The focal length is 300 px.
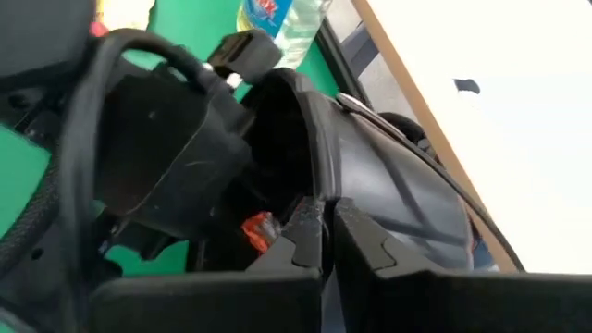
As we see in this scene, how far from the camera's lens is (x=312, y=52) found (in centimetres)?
37.8

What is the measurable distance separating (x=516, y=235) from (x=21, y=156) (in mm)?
488

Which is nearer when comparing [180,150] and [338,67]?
[180,150]

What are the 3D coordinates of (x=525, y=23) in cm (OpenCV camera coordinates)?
(43.0, -26.3, 55.5)

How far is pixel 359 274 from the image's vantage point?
0.068m

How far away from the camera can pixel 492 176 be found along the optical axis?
36.8 centimetres

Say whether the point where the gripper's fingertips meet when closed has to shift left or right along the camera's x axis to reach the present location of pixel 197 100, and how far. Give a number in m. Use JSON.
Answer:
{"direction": "left", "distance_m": 0.048}

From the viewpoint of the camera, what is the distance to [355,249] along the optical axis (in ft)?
0.231

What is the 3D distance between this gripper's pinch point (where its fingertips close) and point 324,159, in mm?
20

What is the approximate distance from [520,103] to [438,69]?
0.493 ft

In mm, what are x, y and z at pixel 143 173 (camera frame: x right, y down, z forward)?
(-56, 3, 111)

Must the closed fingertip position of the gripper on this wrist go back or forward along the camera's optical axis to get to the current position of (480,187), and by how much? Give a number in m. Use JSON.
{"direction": "forward", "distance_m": 0.245}

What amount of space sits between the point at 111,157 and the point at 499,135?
45.2 cm

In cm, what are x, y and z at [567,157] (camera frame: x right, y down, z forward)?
(39.9, -1.1, 43.6)

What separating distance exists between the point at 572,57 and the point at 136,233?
771 mm

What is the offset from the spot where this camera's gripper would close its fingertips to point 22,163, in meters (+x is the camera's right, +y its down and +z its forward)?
(-0.219, -0.020, 0.119)

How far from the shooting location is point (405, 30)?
0.421 metres

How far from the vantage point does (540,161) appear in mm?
412

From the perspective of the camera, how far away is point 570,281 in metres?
0.035

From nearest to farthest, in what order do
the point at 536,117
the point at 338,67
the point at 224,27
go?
the point at 224,27 → the point at 338,67 → the point at 536,117

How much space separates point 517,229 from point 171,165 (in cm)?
39.5

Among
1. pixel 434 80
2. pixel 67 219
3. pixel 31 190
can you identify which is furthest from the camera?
pixel 434 80

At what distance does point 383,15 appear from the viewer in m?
0.419

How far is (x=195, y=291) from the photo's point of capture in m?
0.034

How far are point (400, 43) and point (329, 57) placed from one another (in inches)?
4.35

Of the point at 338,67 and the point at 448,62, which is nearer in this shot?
the point at 338,67

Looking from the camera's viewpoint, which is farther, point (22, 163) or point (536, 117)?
point (536, 117)
